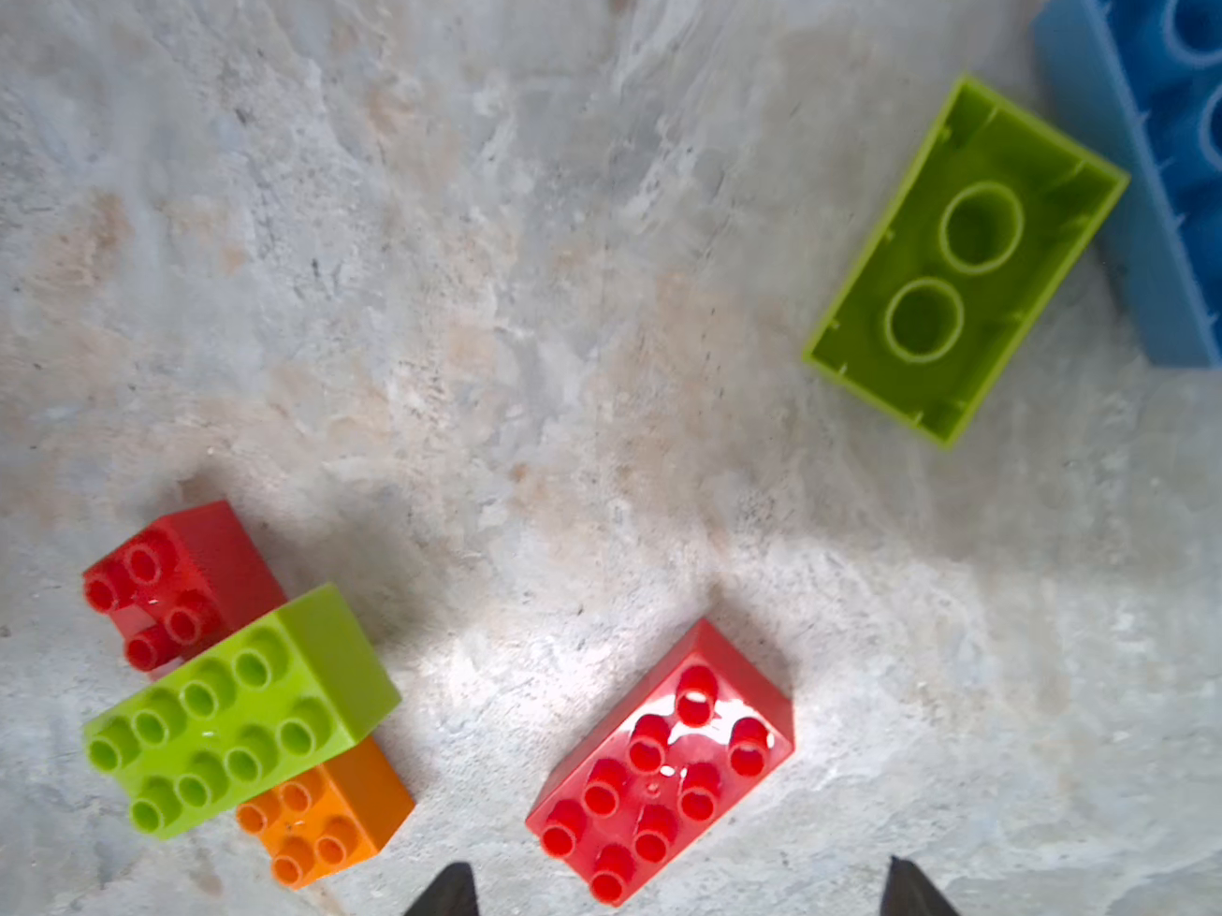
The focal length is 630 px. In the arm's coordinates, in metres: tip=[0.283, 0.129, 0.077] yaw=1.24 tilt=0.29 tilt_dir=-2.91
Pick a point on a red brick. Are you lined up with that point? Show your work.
Red brick: at (661, 762)
Going straight down, the gripper lands at: (707, 729)
Gap right in the image ≈ -0.010 m
Gap up in the image ≈ -0.008 m
Image right, in the arm's axes = (cos(yaw), sin(yaw)) = (cos(1.24), sin(1.24)) = (0.325, 0.946)
Image up, in the arm's axes = (-sin(yaw), cos(yaw)) = (-0.946, 0.325)
Move = gap right * image right + gap up * image up = -0.010 * (0.325, 0.946) + (-0.008) * (-0.946, 0.325) = (0.004, -0.012) m
New position = tip + move = (0.283, 0.129) + (0.004, -0.012) = (0.287, 0.117) m
Length of the move = sqrt(0.004^2 + (-0.012)^2) = 0.013 m
Lined up (within 0.02 m)? 0.013 < 0.02, so yes
